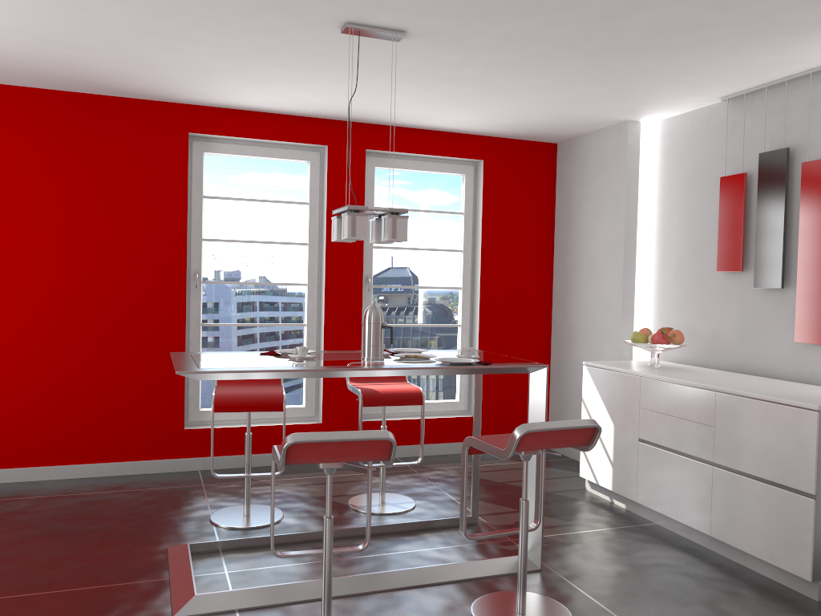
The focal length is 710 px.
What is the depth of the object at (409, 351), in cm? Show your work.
Edge pixels: (387, 350), (425, 350)
Real span: about 20.8 cm
Span in pixels = 425 - 387 = 38 px
Depth = focal length * real span / span in pixels = 710 * 20.8 / 38 = 388.6 cm
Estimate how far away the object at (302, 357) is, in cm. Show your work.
Edge pixels: (289, 357), (316, 357)
Real span: about 13.1 cm
Span in pixels = 316 - 289 = 27 px
Depth = focal length * real span / span in pixels = 710 * 13.1 / 27 = 344.5 cm
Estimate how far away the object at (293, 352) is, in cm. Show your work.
Edge pixels: (276, 352), (316, 353)
Real span: about 20.7 cm
Span in pixels = sqrt((316 - 276)^2 + (353 - 352)^2) = 40 px
Depth = focal length * real span / span in pixels = 710 * 20.7 / 40 = 367.4 cm
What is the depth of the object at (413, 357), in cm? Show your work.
Edge pixels: (392, 356), (431, 358)
Real span: about 19.5 cm
Span in pixels = sqrt((431 - 392)^2 + (358 - 356)^2) = 39 px
Depth = focal length * real span / span in pixels = 710 * 19.5 / 39 = 355.0 cm
